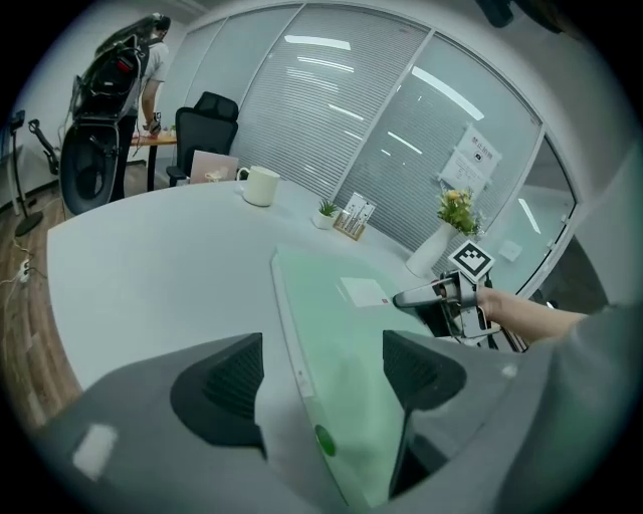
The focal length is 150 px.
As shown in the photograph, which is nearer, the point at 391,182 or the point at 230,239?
the point at 230,239

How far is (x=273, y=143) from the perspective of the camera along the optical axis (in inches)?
37.27

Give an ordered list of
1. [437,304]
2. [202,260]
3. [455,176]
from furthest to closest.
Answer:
[455,176] > [437,304] > [202,260]

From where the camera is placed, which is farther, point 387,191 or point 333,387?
point 387,191

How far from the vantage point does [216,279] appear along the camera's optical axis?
17.3cm

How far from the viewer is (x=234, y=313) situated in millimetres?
153

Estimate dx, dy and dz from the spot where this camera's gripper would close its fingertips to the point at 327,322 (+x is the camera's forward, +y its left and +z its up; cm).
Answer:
(4.4, 0.4, -1.5)

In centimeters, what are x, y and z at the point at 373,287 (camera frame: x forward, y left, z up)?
(25.1, -8.6, -4.9)

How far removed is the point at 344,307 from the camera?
183 millimetres

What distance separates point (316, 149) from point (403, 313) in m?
1.090

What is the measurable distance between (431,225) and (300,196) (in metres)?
0.888

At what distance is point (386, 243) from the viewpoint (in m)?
0.691

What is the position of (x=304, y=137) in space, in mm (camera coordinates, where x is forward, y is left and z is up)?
(879, 125, 846)

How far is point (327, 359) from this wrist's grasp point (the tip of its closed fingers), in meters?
0.039

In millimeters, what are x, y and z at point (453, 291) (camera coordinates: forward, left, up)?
(203, -216, -54)

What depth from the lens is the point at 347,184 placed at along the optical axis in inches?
37.77

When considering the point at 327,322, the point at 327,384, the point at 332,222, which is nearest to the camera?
the point at 327,384

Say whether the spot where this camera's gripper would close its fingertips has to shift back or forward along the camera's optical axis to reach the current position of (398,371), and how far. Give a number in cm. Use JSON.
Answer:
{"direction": "back", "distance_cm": 4.2}

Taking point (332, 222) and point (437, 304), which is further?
point (332, 222)

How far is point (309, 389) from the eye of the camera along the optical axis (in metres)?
0.101

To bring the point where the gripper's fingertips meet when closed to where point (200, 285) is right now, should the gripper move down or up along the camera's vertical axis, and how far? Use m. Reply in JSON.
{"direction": "up", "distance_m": 0.021}

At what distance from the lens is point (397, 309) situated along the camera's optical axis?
232mm

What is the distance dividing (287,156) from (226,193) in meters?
0.826

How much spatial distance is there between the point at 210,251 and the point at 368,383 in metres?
0.264

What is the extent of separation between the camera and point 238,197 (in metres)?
0.381

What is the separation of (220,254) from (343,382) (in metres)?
0.229

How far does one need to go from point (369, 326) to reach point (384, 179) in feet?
3.250
